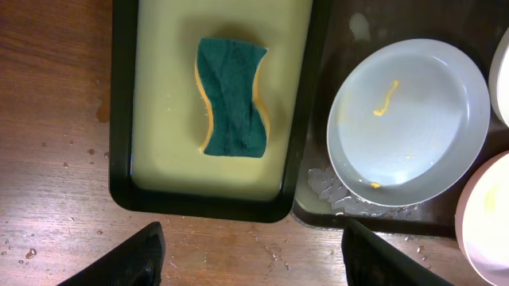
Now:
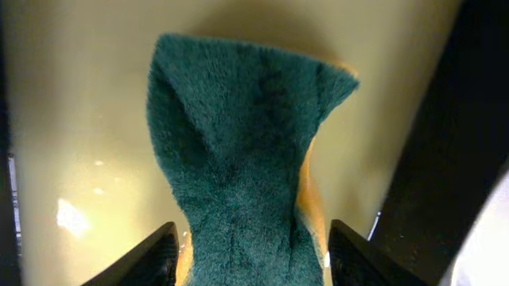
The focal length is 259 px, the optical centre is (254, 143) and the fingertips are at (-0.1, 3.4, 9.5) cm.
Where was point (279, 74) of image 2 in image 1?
[239, 48]
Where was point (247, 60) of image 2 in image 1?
[229, 45]
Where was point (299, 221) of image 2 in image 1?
[253, 105]
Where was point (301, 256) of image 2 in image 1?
[255, 119]
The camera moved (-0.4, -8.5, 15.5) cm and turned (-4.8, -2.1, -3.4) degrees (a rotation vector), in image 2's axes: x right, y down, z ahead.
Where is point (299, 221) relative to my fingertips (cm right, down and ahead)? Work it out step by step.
In image 1: (253, 105)
Lens distortion: small
Without the rotation = (253, 105) rotated by (4.8, 2.1, 3.4) degrees = (266, 83)
Parallax in y = 83 − 221 = -138 px
Pixels from centre = 83 − 143 = -60 px
Depth = (focal length × move down − pixels from centre × move ahead) ÷ parallax = (259 × (-8.5) − (-60) × 15.5) ÷ (-138) = (-2201.5 − (-930)) ÷ (-138) = -1271.5 ÷ (-138) = 9.2 cm
Right of the camera = (x − centre x) × depth ÷ focal length = (299 − 254) × 9.2 ÷ 259 = 1.6 cm
Down from the camera = (y − centre y) × depth ÷ focal length = (221 − 143) × 9.2 ÷ 259 = 2.8 cm
From the fingertips = (right, down, depth) − fingertips = (1.6, 2.8, 9.2) − (-0.1, 3.4, 9.5) = (1.7, -0.6, -0.3) cm
Would closing now pinch that exact spot? yes
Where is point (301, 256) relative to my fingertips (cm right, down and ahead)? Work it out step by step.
In image 1: (255, 119)
Lens distortion: small
Without the rotation = (255, 119) rotated by (4.8, 2.1, 3.4) degrees = (267, 97)
Parallax in y = 97 − 256 = -159 px
Pixels from centre = 97 − 143 = -46 px
Depth = (focal length × move down − pixels from centre × move ahead) ÷ parallax = (259 × (-8.5) − (-46) × 15.5) ÷ (-159) = (-2201.5 − (-713)) ÷ (-159) = -1488.5 ÷ (-159) = 9.4 cm
Right of the camera = (x − centre x) × depth ÷ focal length = (301 − 254) × 9.4 ÷ 259 = 1.7 cm
Down from the camera = (y − centre y) × depth ÷ focal length = (256 − 143) × 9.4 ÷ 259 = 4.1 cm
From the fingertips = (right, down, depth) − fingertips = (1.7, 4.1, 9.4) − (-0.1, 3.4, 9.5) = (1.8, 0.7, -0.1) cm
Would closing now pinch that exact spot? yes
